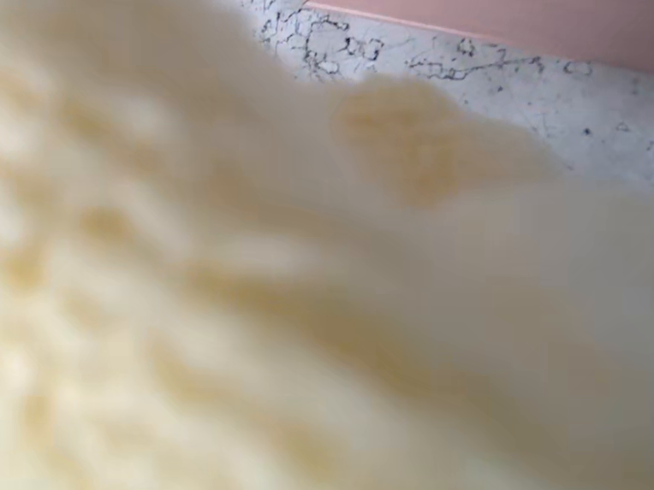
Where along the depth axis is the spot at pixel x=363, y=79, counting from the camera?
210 mm
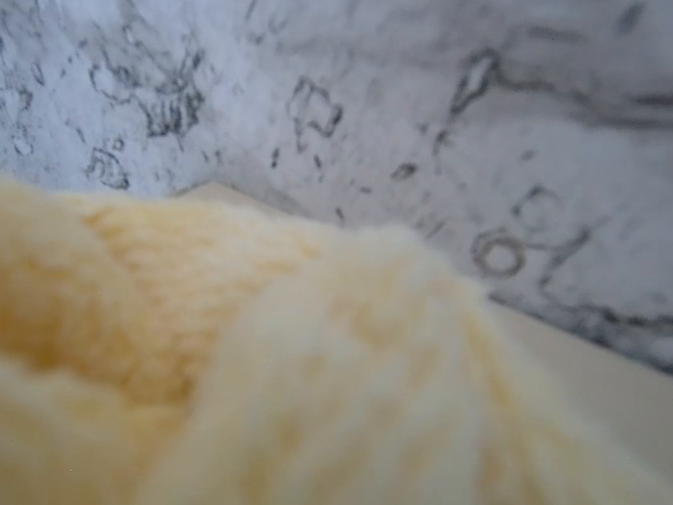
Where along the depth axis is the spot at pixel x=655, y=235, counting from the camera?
77 mm
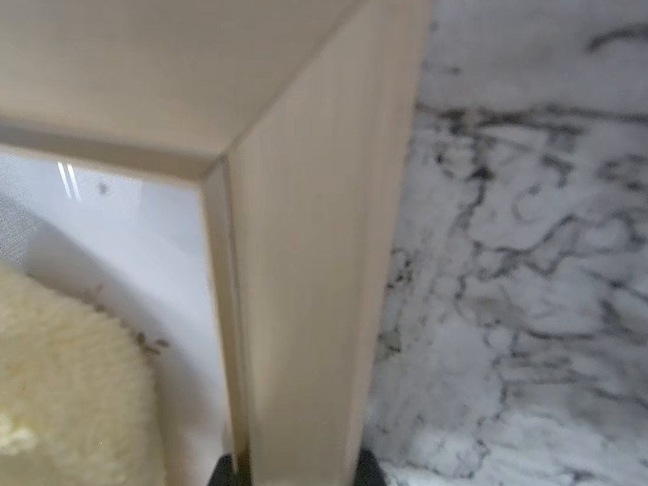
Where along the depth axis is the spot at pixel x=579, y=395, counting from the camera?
65 mm
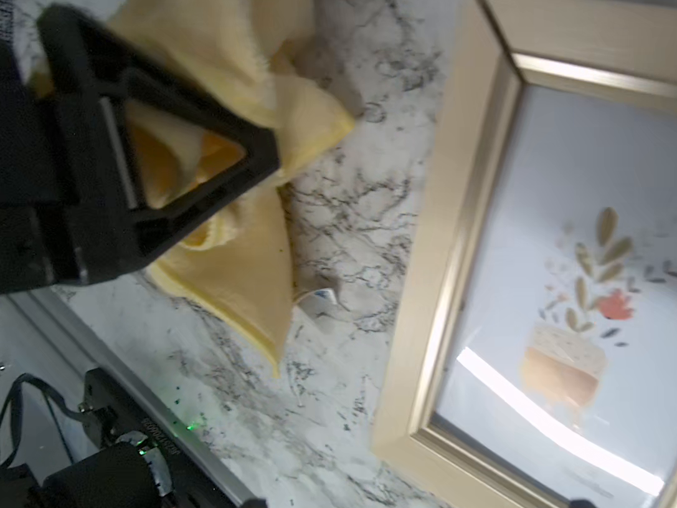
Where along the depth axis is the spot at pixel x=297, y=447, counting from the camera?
270 mm
